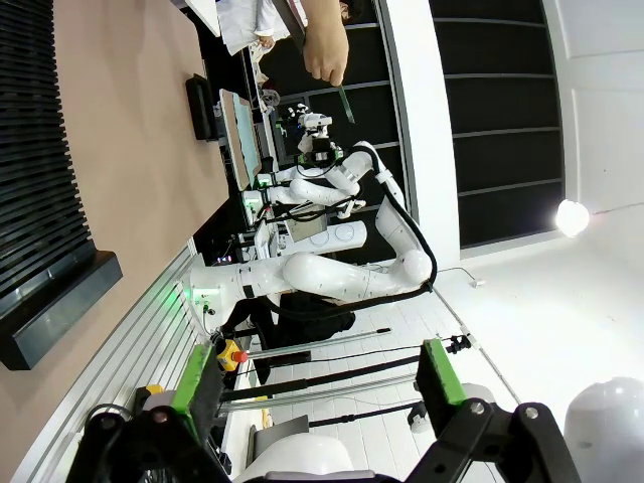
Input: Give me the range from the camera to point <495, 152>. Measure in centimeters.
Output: That's 515.2 centimeters.
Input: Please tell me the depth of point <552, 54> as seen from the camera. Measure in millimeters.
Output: About 4563 millimeters.
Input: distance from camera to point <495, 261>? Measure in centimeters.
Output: Roughly 537.1 centimeters.
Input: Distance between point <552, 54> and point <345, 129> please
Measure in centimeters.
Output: approx 381.4 centimeters
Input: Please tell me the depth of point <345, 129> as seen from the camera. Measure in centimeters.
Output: I'd say 504.5 centimeters.
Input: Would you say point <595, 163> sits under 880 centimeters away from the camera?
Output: Yes.
